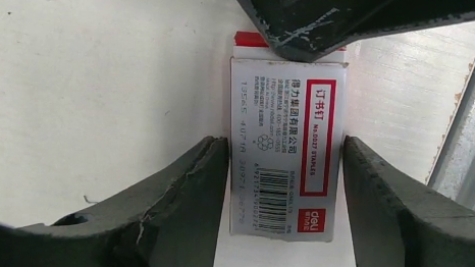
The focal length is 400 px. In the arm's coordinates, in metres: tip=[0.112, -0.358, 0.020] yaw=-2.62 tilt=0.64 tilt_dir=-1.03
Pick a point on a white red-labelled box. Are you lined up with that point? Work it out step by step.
White red-labelled box: at (287, 104)
Spot straight below the gripper: (283, 144)
Error right in the picture ~ 0.002 m
Error up in the picture ~ 0.019 m
Picture right, in the arm's axes = (cos(yaw), sin(yaw)) = (cos(-2.62), sin(-2.62)) = (-0.867, -0.498)
Picture up, in the arm's axes = (-sin(yaw), cos(yaw)) = (0.498, -0.867)
Move = error right * picture right + error up * picture up = 0.002 * (-0.867, -0.498) + 0.019 * (0.498, -0.867) = (0.008, -0.017) m
Target = tip + move = (0.112, -0.358) + (0.008, -0.017) = (0.120, -0.375) m
Distance to move = sqrt(0.008**2 + (-0.017)**2) = 0.019 m
Lined up (within 0.02 m)? 0.019 < 0.02, so yes
